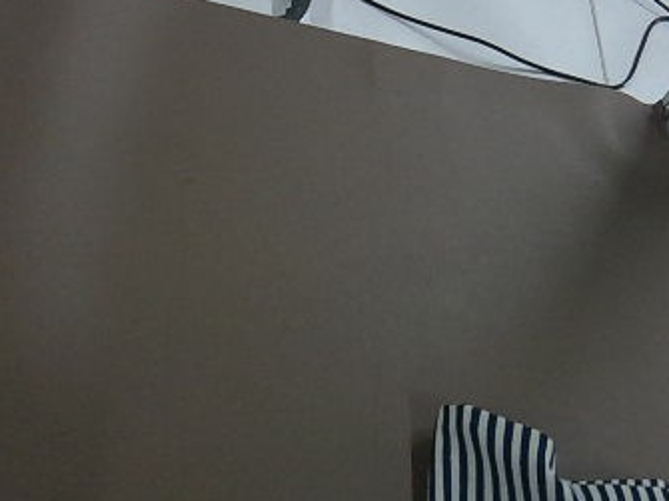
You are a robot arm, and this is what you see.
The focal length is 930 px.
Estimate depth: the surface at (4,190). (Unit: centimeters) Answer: The distance between the lens and the surface at (4,190) is 37.7 centimeters.
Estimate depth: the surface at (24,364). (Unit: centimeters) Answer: The distance between the lens and the surface at (24,364) is 33.8 centimeters.
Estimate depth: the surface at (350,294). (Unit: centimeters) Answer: The distance between the lens and the surface at (350,294) is 39.0 centimeters.
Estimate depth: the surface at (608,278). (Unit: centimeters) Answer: The distance between the lens and the surface at (608,278) is 43.0 centimeters.
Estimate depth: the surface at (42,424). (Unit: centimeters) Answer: The distance between the lens and the surface at (42,424) is 32.8 centimeters.
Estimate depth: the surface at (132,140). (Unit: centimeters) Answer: The distance between the lens and the surface at (132,140) is 40.6 centimeters.
